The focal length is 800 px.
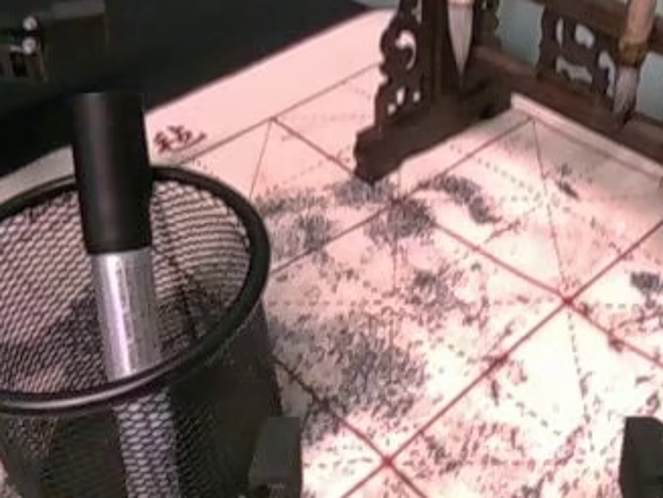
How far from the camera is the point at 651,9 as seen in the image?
0.871ft

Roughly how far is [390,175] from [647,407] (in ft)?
0.56

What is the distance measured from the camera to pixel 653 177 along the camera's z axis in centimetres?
37.6

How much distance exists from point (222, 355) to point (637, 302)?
0.19m

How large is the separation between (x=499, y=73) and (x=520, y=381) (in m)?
0.14

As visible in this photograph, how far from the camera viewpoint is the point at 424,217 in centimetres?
36.8

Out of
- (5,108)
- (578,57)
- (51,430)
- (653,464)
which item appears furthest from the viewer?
(5,108)

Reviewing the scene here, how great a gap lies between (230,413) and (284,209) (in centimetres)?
17.1

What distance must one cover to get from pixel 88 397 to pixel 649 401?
0.639 ft

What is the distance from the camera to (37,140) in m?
0.44

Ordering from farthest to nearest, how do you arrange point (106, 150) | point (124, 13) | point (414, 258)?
point (124, 13) > point (414, 258) > point (106, 150)

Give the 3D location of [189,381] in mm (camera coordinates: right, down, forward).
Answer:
(-33, 32, 200)

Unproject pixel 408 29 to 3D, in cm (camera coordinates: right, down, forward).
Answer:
(3.6, -10.1, 36.0)

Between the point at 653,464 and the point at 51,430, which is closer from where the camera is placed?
the point at 653,464

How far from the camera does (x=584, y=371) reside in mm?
294

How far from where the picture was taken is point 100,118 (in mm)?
227

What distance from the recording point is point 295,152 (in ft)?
1.36

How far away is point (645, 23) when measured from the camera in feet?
0.88

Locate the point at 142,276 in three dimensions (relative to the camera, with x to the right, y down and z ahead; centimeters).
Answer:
(-5.3, 0.7, 23.7)

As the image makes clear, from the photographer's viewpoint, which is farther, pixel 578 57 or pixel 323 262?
pixel 323 262

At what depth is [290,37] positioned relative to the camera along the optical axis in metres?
0.51

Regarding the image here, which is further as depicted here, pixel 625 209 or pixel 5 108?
pixel 5 108
